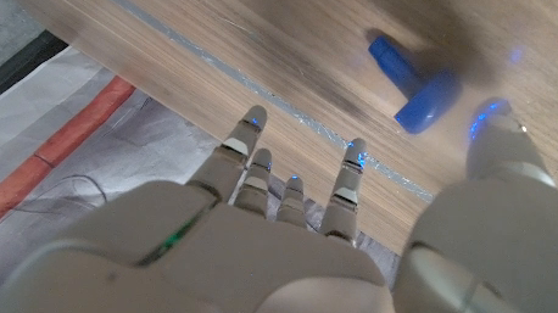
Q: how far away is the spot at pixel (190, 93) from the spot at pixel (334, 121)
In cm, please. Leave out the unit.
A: 23
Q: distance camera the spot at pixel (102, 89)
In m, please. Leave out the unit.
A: 0.52
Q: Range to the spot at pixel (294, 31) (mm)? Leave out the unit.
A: 173
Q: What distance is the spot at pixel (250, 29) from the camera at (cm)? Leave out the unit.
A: 20
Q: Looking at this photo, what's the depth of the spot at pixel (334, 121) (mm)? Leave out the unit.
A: 231
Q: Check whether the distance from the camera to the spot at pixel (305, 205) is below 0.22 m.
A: nope
